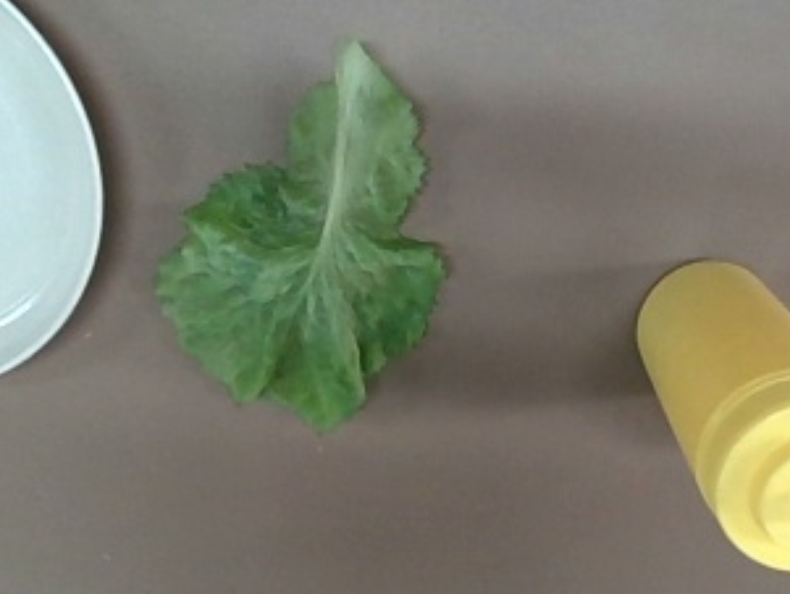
[request] How wide should I open the fingers to get around the leaf? In centimeters, please. Digits only.
[reply] 14.1
[request] What depth would a depth sensor at the camera report for the leaf? In centimeters, please. Digits only.
[reply] 45.2
